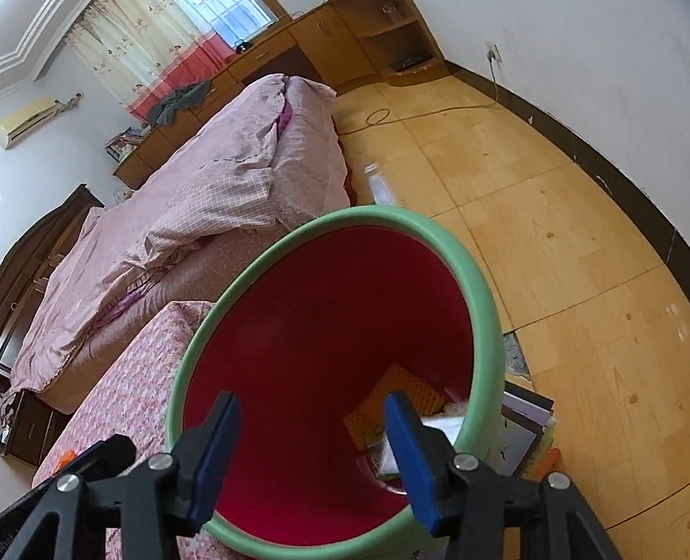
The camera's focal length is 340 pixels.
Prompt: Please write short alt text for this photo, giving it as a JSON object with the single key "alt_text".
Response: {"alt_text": "A robot gripper above a green-rimmed bin with a red interior, in a bedroom with a pink-covered bed and a tan floor."}

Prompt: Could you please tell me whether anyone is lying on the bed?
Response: No, nobody is lying on the bed.

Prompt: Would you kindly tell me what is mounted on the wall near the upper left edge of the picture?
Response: It is a wall-mounted air conditioner.

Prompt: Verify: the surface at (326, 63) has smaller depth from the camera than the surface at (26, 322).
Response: nope

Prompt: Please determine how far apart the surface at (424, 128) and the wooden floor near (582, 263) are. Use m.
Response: 1.09

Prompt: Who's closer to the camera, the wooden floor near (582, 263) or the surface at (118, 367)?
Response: surface at (118, 367)

